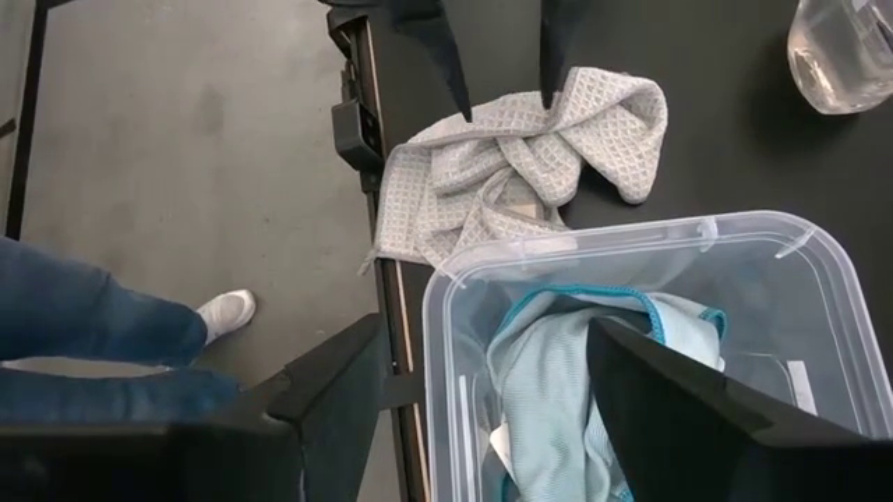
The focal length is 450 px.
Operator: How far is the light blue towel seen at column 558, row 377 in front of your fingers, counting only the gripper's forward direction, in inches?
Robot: 4.3 in
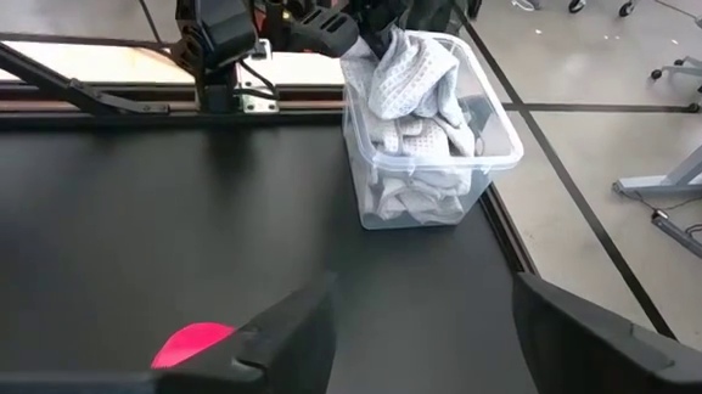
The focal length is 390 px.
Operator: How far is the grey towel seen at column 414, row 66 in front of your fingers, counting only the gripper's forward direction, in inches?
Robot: 13.2 in
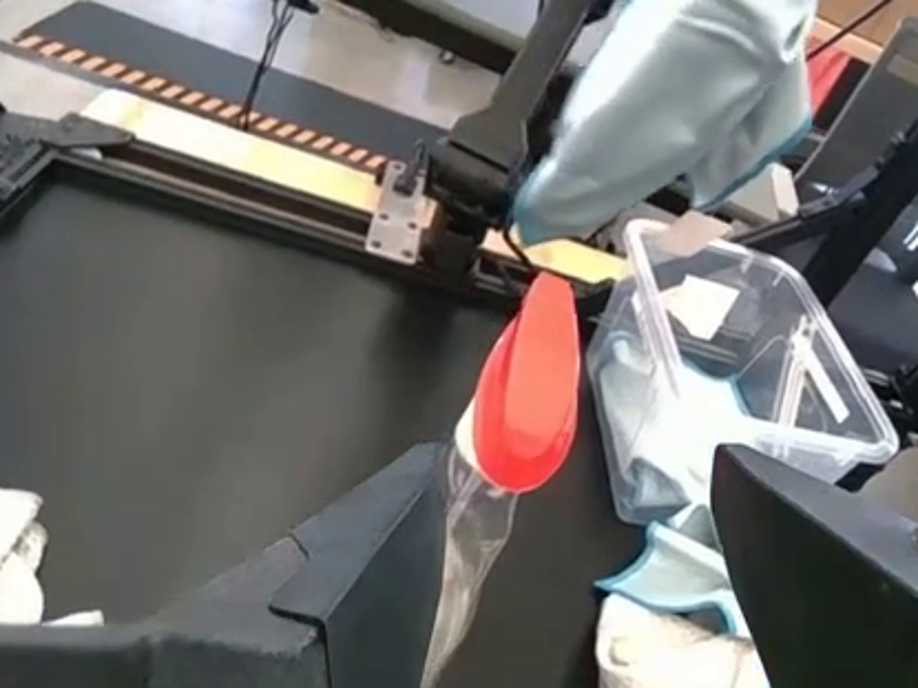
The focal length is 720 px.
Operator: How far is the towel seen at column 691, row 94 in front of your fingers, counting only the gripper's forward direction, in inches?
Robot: 12.7 in
